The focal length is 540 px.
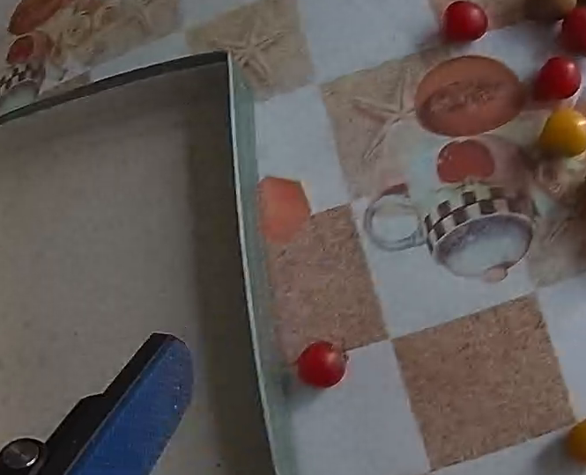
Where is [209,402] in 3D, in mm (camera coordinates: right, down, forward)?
(-40, 75, 240)

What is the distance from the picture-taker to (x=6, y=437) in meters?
0.269

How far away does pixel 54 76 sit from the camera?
31.1cm

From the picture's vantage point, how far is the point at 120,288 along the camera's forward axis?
0.263 m

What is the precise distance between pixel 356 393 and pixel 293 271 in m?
0.061

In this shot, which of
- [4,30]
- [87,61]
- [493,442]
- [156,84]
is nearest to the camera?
[493,442]

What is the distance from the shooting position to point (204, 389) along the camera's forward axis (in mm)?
241

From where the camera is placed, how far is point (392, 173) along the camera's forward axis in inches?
9.50

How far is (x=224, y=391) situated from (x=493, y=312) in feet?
0.405

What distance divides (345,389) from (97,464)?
160mm

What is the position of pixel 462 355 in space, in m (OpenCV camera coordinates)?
(0.070, 0.051, 0.219)

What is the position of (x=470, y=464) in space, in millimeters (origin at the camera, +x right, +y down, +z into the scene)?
(70, 99, 209)

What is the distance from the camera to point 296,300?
0.243m

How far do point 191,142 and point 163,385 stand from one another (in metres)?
0.177

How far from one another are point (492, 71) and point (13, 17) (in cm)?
32.9

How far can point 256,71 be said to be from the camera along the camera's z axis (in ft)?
0.889

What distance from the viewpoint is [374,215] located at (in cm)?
24.0

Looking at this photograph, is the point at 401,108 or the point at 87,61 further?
the point at 87,61

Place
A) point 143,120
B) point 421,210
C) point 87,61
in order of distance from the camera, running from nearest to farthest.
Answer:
point 421,210
point 143,120
point 87,61

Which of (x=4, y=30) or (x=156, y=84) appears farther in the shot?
(x=4, y=30)

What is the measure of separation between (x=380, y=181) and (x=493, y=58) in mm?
82

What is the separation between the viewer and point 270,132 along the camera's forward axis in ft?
0.859

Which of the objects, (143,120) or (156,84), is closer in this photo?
(156,84)
